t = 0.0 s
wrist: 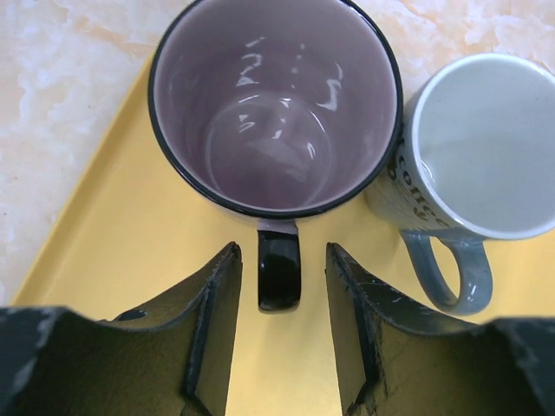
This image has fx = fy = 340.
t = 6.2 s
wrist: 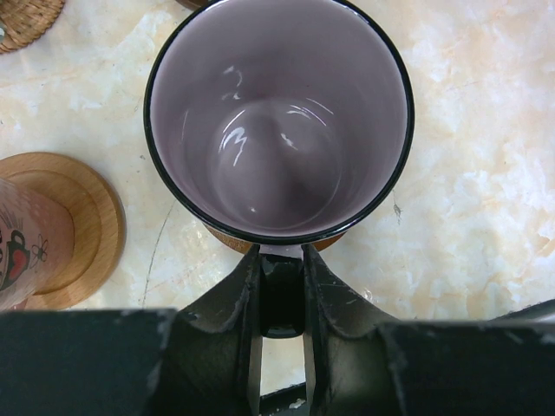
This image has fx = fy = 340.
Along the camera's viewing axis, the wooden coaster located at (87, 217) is 18.9 centimeters out.
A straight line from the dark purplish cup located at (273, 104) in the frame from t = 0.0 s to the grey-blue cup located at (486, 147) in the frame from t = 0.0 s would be 10.7 centimeters long.
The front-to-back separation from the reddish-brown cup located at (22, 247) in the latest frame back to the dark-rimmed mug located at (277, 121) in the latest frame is 4.8 centimeters.
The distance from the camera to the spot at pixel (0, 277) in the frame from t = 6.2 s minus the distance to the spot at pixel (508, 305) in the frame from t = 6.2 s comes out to -10.2 centimeters.
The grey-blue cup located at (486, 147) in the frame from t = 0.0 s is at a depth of 16.2 centimeters.
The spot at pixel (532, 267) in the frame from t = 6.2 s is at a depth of 22.0 centimeters.
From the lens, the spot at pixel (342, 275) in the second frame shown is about 20.8 centimeters away.
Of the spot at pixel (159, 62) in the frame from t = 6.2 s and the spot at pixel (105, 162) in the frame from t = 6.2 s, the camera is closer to the spot at pixel (159, 62) in the frame from t = 6.2 s.
